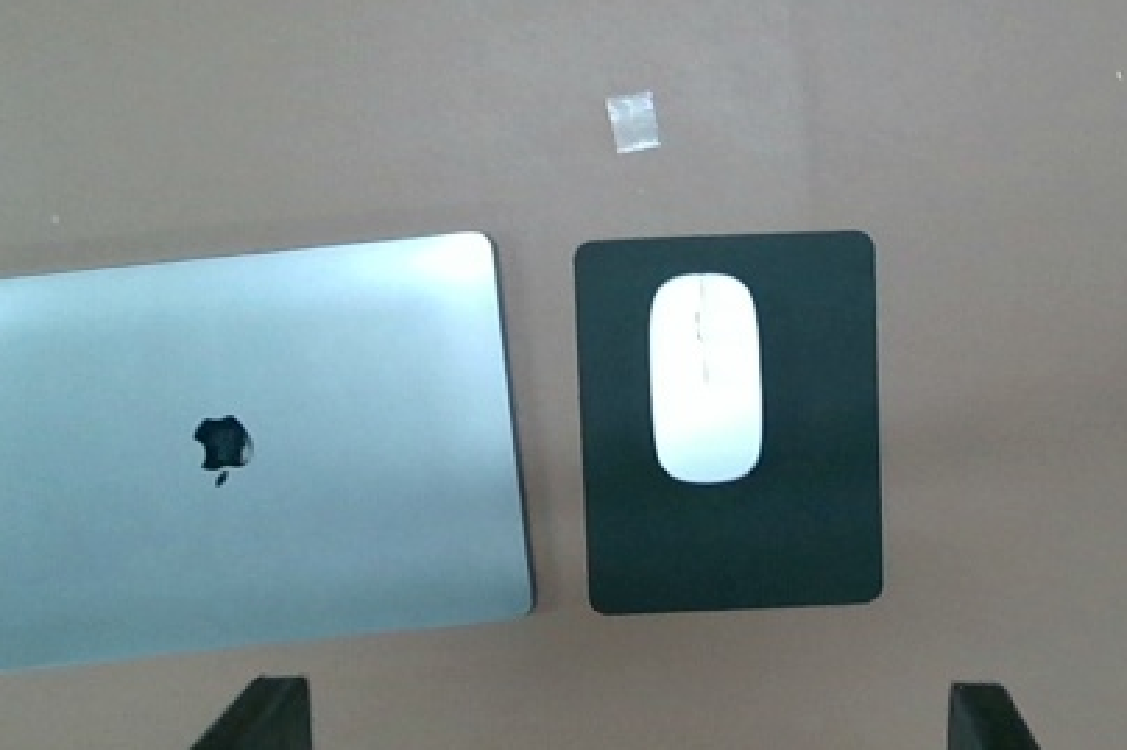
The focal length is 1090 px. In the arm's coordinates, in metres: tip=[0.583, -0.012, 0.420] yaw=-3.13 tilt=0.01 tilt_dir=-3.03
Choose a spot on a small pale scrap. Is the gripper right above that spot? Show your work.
Small pale scrap: pixel (634, 118)
Spot straight below the gripper: (672, 346)
Error right in the picture ≈ -0.018 m
Error up in the picture ≈ 0.123 m
Picture right, in the arm's axes = (cos(yaw), sin(yaw)) = (cos(-3.13), sin(-3.13)) = (-1.000, -0.012)
Picture up, in the arm's axes = (-sin(yaw), cos(yaw)) = (0.012, -1.000)
Move = error right × picture right + error up × picture up = -0.018 × (-1.000, -0.012) + 0.123 × (0.012, -1.000) = (0.019, -0.123) m
Target = tip + move = (0.583, -0.012) + (0.019, -0.123) = (0.602, -0.135) m
Length of the move = √(0.019² + (-0.123)²) = 0.124 m
Lined up (within 0.02 m)? 0.124 ≥ 0.02, so no
